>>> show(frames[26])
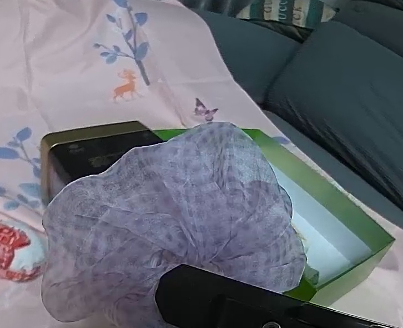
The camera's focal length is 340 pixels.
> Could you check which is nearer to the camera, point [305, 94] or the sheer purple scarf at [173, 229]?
Going with the sheer purple scarf at [173, 229].
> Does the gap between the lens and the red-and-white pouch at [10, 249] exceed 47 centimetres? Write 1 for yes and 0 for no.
0
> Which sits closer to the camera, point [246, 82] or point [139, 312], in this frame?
It looks like point [139, 312] is nearer.
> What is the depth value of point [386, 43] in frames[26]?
That's 87.7 centimetres.
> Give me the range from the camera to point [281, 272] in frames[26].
I'd say 11.6 centimetres.
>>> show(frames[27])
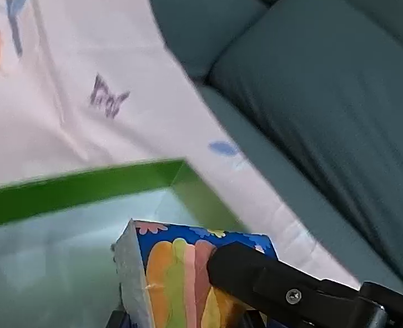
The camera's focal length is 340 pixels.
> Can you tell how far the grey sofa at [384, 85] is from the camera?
Depth: 58.0 centimetres.
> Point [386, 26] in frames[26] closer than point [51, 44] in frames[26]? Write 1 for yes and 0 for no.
0
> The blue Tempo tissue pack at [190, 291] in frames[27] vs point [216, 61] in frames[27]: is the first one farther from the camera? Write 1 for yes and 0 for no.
0
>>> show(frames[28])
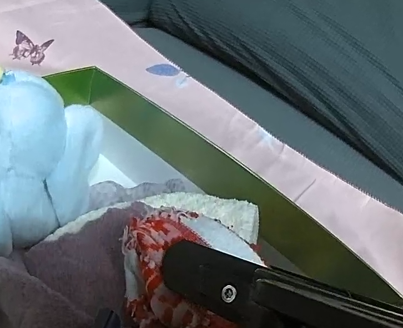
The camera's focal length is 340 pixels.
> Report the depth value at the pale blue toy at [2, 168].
Maybe 15.0 centimetres.
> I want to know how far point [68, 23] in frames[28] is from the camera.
Approximately 41.3 centimetres.
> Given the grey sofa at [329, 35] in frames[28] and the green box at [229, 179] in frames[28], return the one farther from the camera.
The grey sofa, by depth.
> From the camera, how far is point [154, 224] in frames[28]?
About 11.3 centimetres.
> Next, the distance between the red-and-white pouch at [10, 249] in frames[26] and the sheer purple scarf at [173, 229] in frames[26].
Straight line: 22.8 centimetres.
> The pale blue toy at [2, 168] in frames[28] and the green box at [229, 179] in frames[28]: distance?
About 13.1 centimetres, straight-line.
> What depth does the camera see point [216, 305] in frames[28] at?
The camera is 8.5 centimetres from point [216, 305] in frames[28].
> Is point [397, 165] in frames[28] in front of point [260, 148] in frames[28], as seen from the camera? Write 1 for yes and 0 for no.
0
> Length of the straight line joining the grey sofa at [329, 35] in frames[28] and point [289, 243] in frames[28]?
About 44.2 centimetres.
